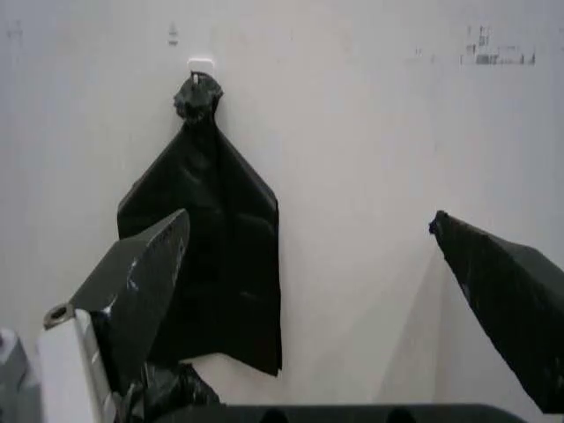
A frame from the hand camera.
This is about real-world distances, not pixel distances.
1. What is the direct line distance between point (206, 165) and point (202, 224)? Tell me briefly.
My estimate is 86 millimeters.
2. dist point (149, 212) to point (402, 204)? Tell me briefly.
Best guess: 490 millimeters.
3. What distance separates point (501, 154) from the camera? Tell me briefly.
Depth: 559 millimeters.
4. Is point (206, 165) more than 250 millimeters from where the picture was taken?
yes
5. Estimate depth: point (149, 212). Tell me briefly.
About 530 millimeters from the camera.
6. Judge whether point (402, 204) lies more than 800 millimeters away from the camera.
no
